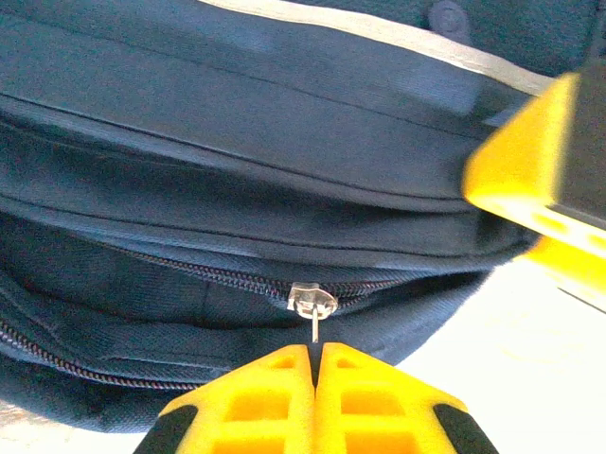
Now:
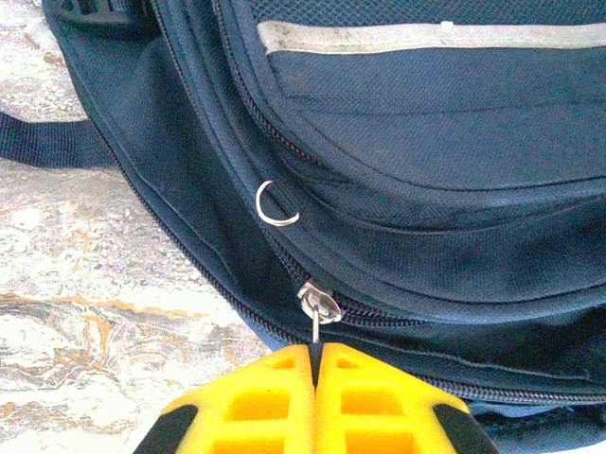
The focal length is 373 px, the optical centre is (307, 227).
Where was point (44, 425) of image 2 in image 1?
out of view
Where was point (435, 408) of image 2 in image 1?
on the gripper
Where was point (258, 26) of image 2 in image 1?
out of view
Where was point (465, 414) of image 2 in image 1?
on the gripper
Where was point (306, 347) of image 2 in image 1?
on the gripper
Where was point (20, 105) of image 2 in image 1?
out of view
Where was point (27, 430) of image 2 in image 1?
out of view
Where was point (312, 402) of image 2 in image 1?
on the gripper
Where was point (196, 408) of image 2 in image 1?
on the gripper
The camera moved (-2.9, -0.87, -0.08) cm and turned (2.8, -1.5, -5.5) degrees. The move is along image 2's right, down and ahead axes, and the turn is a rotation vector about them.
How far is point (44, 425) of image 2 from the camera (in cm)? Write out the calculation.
In image 1: out of view, so can't triangulate
Depth by eye ≈ 16.2 cm
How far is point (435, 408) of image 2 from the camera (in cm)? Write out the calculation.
In image 1: it moves with the camera, so can't triangulate
Depth by eye ≈ 6.1 cm
